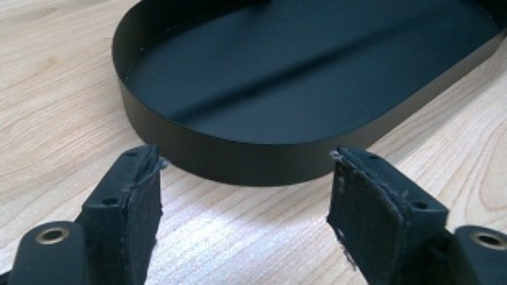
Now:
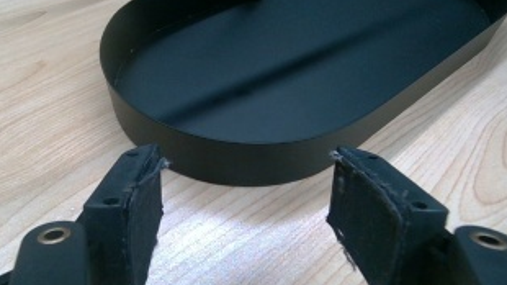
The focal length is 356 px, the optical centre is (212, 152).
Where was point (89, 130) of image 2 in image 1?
[99, 126]
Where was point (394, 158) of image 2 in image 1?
[401, 161]
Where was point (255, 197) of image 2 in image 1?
[264, 197]
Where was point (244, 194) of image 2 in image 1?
[252, 193]
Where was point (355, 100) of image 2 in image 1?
[363, 104]
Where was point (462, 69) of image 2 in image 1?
[469, 75]
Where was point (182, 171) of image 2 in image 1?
[191, 169]
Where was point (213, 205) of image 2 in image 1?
[222, 204]
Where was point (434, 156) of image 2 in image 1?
[440, 161]
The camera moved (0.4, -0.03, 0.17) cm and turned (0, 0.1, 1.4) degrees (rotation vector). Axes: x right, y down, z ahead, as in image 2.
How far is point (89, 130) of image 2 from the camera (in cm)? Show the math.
Match in image 1: (99, 126)
Lens distortion: small
With the camera's turn undone = (99, 126) rotated by (0, -0.1, -1.4) degrees = (98, 129)
Parallax in x = 98 - 89 = 9 px, too small to triangulate
Depth ~ 18.7 cm
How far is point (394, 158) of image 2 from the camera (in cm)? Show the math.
Match in image 1: (401, 161)
Lens distortion: small
With the camera's turn undone = (401, 161) rotated by (0, -0.1, -1.4) degrees = (400, 156)
Parallax in x = 400 - 394 = 6 px, too small to triangulate
Depth ~ 17.7 cm
